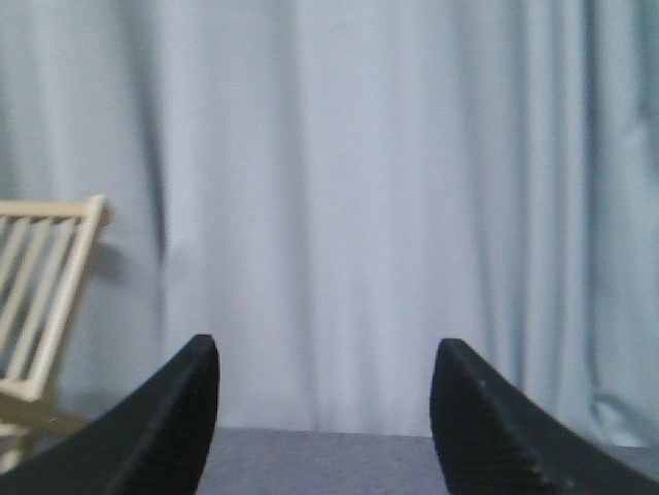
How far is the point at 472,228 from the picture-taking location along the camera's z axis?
0.529 meters

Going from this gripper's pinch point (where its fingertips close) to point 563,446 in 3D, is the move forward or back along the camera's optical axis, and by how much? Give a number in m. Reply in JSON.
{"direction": "back", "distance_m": 0.042}

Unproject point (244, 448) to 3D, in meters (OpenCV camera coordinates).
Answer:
(-0.092, 0.238, 0.551)

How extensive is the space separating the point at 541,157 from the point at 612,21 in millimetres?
136

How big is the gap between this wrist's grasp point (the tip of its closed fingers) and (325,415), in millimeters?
508

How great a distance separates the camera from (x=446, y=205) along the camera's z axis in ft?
1.697

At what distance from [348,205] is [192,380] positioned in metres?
0.466

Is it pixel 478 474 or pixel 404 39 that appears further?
pixel 404 39

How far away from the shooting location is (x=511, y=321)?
55.5cm

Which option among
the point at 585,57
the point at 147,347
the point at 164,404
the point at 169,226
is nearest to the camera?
the point at 164,404

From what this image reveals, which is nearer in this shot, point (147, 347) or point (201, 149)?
point (201, 149)

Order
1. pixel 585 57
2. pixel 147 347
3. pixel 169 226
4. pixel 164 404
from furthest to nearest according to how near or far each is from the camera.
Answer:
pixel 147 347 → pixel 169 226 → pixel 585 57 → pixel 164 404

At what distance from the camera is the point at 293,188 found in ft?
1.777

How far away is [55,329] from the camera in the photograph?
40.6cm

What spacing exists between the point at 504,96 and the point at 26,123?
1.621ft

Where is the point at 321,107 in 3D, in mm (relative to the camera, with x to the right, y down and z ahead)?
(-9, -125, 535)

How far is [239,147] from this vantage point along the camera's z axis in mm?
514

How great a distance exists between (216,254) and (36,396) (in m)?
0.210

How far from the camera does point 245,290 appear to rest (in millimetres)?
546

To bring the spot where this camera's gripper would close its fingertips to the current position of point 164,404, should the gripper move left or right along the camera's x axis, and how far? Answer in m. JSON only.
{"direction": "left", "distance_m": 0.026}

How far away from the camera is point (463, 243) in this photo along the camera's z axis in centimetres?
52.7

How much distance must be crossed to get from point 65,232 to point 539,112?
18.08 inches

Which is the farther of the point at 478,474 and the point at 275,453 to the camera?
the point at 275,453

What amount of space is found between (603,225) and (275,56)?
1.220 feet

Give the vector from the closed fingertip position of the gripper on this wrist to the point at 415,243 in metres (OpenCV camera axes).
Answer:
(0.089, -0.015, 0.411)

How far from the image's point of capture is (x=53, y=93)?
0.506 m

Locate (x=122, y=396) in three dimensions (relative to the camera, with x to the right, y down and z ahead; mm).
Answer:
(-238, 193, 585)
